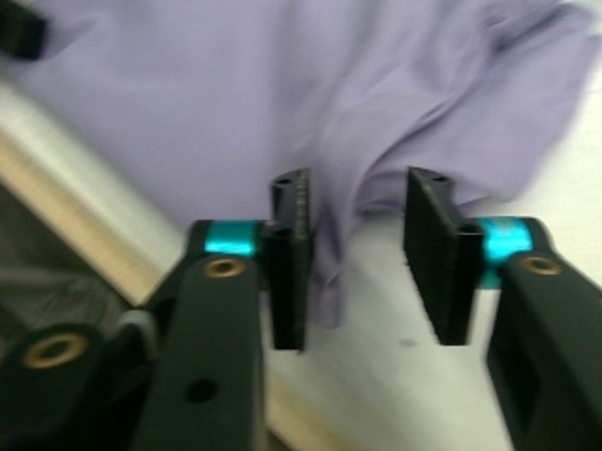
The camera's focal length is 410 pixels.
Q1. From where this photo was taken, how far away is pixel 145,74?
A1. around 15.2 cm

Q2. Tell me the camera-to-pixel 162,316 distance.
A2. around 6.7 cm

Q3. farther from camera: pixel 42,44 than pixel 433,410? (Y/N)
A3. Y

